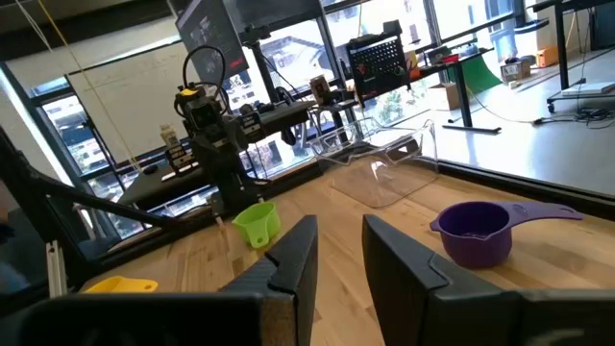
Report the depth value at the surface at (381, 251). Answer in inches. Roughly 3.2 in.
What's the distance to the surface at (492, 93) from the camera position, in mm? Around 4030 mm.
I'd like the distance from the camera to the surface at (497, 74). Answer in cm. I'd estimate 402.9 cm.
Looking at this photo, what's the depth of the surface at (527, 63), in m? The camera is 3.942 m from the surface at (527, 63).
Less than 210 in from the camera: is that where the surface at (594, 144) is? yes
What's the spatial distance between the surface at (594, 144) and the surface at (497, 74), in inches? Looks like 86.4 in.
